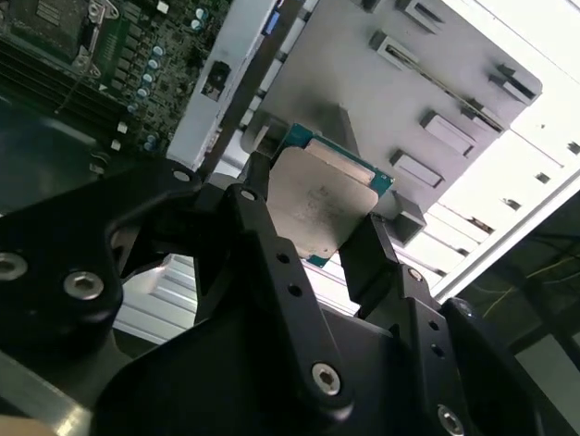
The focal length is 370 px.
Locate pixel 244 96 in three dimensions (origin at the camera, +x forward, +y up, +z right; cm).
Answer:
(34.1, 11.3, -4.2)

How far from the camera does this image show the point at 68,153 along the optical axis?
13.16 inches

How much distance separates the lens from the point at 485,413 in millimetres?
90

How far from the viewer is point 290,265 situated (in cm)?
8.5

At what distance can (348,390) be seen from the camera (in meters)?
0.062

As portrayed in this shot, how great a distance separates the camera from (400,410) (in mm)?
72

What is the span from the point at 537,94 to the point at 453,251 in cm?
20.1

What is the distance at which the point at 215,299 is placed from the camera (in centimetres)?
9.4

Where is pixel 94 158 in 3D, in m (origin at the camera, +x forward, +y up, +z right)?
(0.347, 0.057, -0.187)

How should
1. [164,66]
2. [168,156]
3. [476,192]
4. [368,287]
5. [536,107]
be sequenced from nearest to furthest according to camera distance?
[368,287]
[168,156]
[164,66]
[536,107]
[476,192]

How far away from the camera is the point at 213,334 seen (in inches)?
2.74

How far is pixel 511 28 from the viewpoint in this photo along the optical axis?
31.7 centimetres

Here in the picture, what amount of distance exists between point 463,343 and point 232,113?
0.298 metres

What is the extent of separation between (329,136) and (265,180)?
209 mm

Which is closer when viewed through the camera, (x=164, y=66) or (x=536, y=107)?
(x=164, y=66)

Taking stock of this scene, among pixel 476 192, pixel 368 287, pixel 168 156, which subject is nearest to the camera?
pixel 368 287

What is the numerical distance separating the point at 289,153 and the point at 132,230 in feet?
0.211

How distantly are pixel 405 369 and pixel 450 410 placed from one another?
1.3 centimetres

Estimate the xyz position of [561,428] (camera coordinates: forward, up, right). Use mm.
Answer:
(81, -47, 60)

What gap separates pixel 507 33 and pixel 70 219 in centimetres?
37.8

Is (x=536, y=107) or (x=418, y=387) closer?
(x=418, y=387)

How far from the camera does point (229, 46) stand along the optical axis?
6.96 inches

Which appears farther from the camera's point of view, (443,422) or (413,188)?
(413,188)
